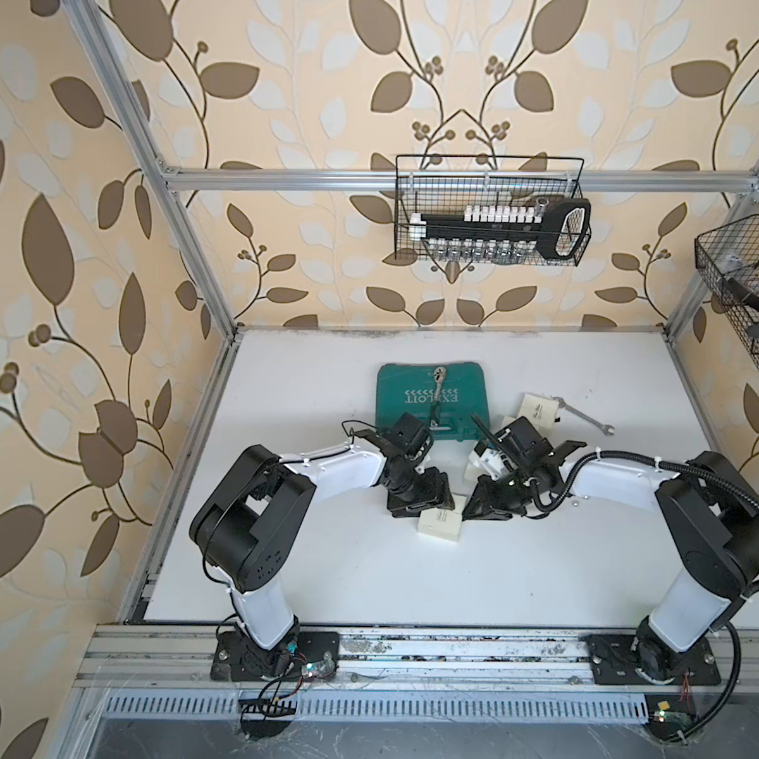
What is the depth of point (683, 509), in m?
0.476
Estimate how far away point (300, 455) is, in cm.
55.3
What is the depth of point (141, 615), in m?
0.800
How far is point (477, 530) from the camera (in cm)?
85.7
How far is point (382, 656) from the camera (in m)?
0.761
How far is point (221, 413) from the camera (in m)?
1.076
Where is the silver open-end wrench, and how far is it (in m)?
(608, 429), 1.032 m
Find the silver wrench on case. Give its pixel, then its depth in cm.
(439, 374), 104.8 cm
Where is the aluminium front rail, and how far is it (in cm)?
(113, 660), 75.9 cm
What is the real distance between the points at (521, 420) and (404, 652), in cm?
42.4
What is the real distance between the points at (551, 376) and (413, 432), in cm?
49.7
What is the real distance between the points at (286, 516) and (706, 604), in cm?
48.3
